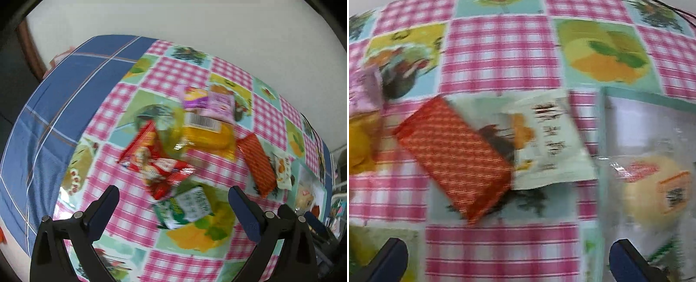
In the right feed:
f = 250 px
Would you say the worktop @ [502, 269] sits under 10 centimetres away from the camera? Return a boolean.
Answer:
False
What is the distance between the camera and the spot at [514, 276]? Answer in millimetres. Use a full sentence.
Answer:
Measured from the camera, the spot at [514, 276] is 162 millimetres away.
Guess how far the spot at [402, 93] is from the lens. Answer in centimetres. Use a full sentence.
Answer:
The range from the camera to the spot at [402, 93] is 23.3 centimetres.
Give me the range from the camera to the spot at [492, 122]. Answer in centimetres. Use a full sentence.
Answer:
The distance between the lens and the spot at [492, 122] is 22.0 centimetres.
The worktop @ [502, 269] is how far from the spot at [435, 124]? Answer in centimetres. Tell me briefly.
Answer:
Straight-line distance, the spot at [435, 124] to the worktop @ [502, 269]: 13.6 centimetres.
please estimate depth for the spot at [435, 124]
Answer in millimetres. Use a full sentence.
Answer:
In this image, the depth of the spot at [435, 124] is roughly 209 millimetres.
